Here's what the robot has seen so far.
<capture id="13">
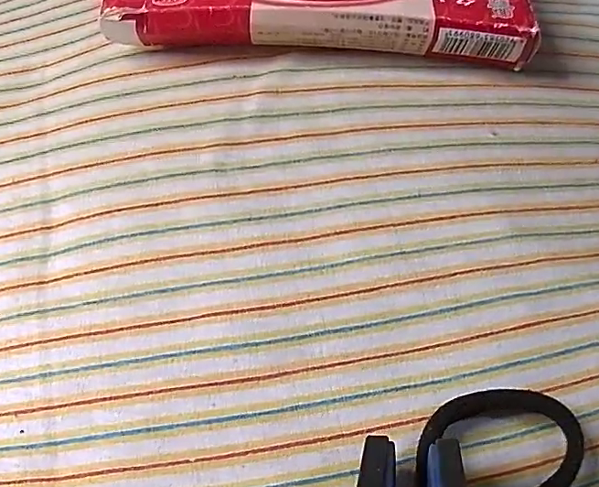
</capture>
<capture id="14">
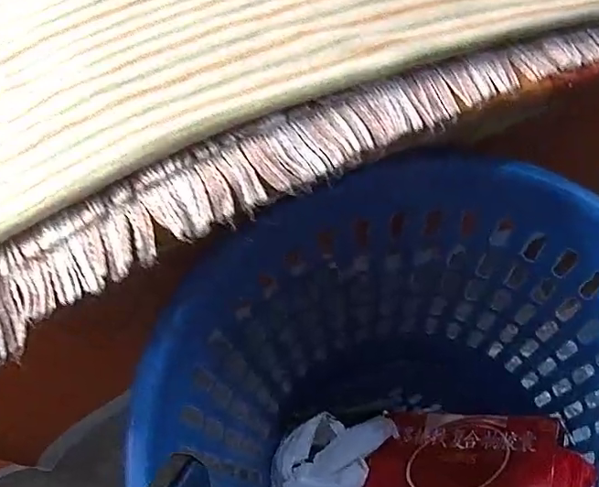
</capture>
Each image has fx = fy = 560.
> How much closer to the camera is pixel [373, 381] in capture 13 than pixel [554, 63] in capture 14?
6.3cm.
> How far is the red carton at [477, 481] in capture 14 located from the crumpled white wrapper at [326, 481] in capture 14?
10.1cm.
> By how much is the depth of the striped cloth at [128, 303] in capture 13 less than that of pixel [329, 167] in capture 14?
3.4cm.
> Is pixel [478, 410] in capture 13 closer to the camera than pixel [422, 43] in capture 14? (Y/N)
Y.
